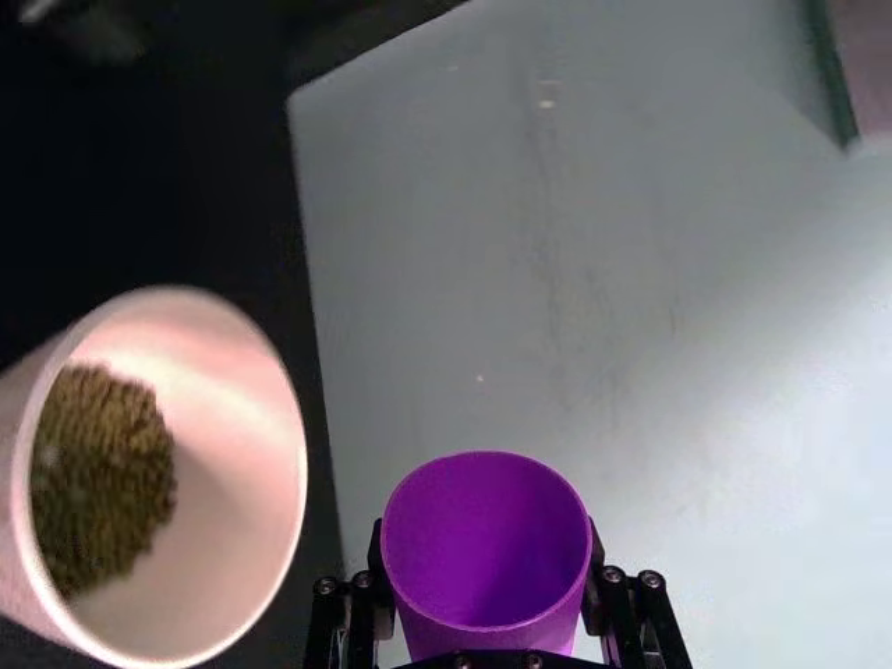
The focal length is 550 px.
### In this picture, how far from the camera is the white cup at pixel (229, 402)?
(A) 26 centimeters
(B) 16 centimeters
A

